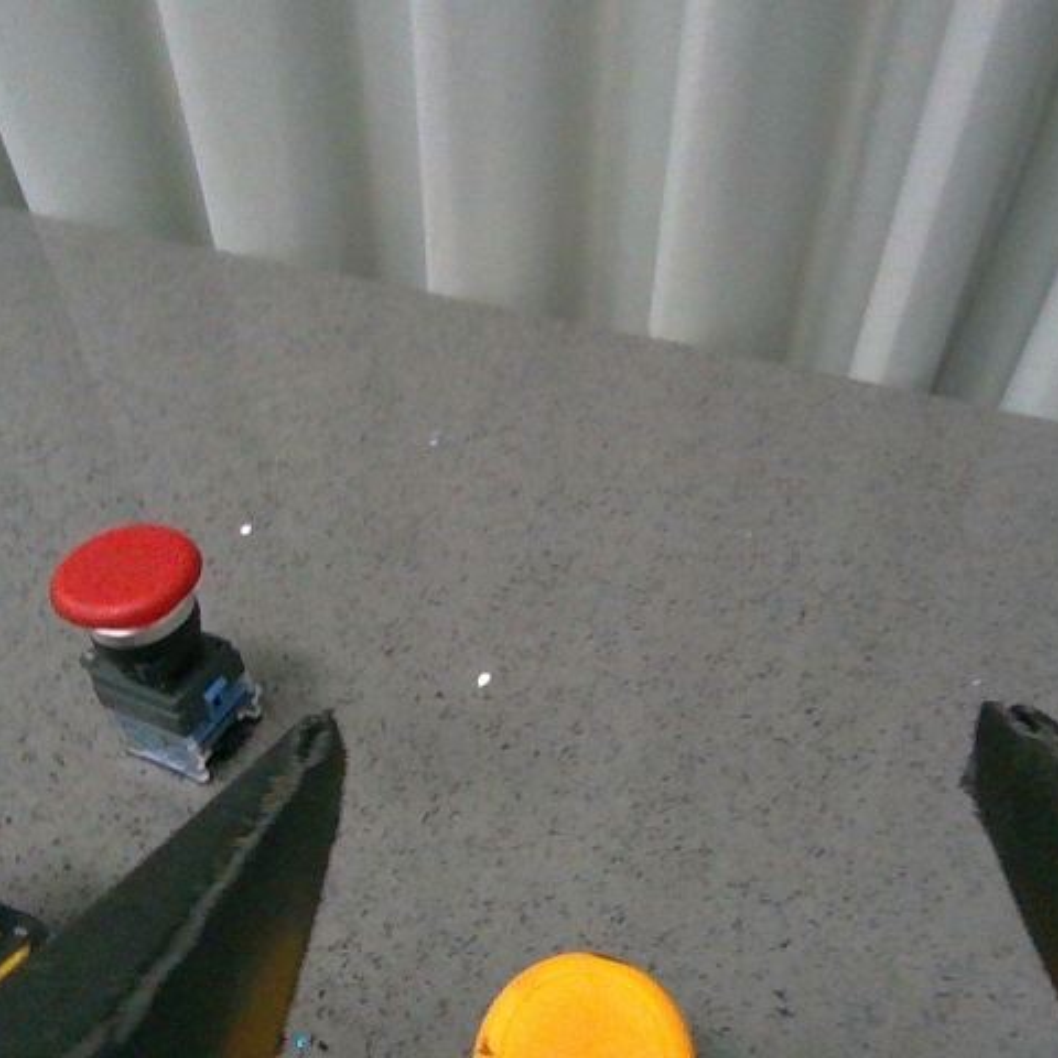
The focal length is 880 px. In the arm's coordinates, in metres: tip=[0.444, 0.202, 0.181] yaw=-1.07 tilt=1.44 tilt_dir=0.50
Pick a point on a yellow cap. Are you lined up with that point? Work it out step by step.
Yellow cap: pixel (580, 1012)
Where the gripper would land if lowered straight down: (600, 1047)
Gap right in the picture ≈ -0.004 m
Gap up in the picture ≈ 0.006 m
Picture right, in the arm's axes = (cos(yaw), sin(yaw)) = (cos(-1.07), sin(-1.07)) = (0.480, -0.877)
Picture up, in the arm's axes = (-sin(yaw), cos(yaw)) = (0.877, 0.480)
Move = gap right × picture right + gap up × picture up = -0.004 × (0.480, -0.877) + 0.006 × (0.877, 0.480) = (0.003, 0.006) m
New position = tip + move = (0.444, 0.202) + (0.003, 0.006) = (0.447, 0.208) m
Length of the move = √(0.003² + 0.006²) = 0.007 m
Lined up (within 0.02 m)? 0.007 < 0.02, so yes
